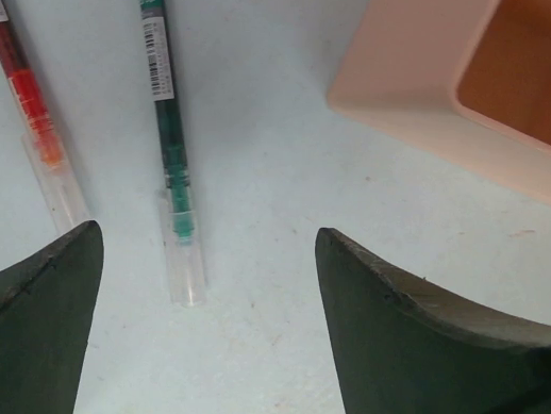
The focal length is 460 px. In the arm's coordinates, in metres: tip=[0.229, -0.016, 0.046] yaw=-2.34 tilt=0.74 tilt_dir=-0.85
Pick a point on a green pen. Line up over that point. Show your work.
Green pen: at (179, 215)
Spot straight below the gripper: (200, 216)
Gap right in the image ≈ -0.009 m
Gap up in the image ≈ 0.001 m
Image right, in the arm's axes = (cos(yaw), sin(yaw)) = (cos(-2.34), sin(-2.34)) = (-0.696, -0.718)
Image up, in the arm's axes = (-sin(yaw), cos(yaw)) = (0.718, -0.696)
Move = gap right × image right + gap up × image up = -0.009 × (-0.696, -0.718) + 0.001 × (0.718, -0.696) = (0.007, 0.006) m
Goal = tip + move = (0.229, -0.016) + (0.007, 0.006) = (0.236, -0.010) m
Distance to move = √(0.007² + 0.006²) = 0.009 m
Lined up before moving (within 0.02 m)? 0.009 < 0.02, so yes
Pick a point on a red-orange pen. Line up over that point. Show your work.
Red-orange pen: at (44, 146)
Spot straight below the gripper: (200, 216)
Gap right in the image ≈ -0.060 m
Gap up in the image ≈ 0.029 m
Image right, in the arm's axes = (cos(yaw), sin(yaw)) = (cos(-2.34), sin(-2.34)) = (-0.696, -0.718)
Image up, in the arm's axes = (-sin(yaw), cos(yaw)) = (0.718, -0.696)
Move = gap right × image right + gap up × image up = -0.060 × (-0.696, -0.718) + 0.029 × (0.718, -0.696) = (0.063, 0.023) m
Goal = tip + move = (0.229, -0.016) + (0.063, 0.023) = (0.292, 0.007) m
Distance to move = √(0.063² + 0.023²) = 0.067 m
Lined up before moving (within 0.02 m)? 0.067 ≥ 0.02, so no
